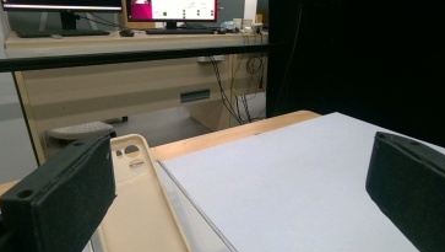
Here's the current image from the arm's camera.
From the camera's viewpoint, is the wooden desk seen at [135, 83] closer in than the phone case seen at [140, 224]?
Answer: No
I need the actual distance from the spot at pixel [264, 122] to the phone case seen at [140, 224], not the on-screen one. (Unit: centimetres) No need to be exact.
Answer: 49 centimetres
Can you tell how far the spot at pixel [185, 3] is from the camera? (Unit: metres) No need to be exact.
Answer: 1.78 metres
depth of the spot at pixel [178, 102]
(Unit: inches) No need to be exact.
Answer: 66 inches
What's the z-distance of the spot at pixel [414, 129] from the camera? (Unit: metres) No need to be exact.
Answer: 1.18 metres
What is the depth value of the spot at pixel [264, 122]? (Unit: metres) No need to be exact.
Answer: 0.72 metres
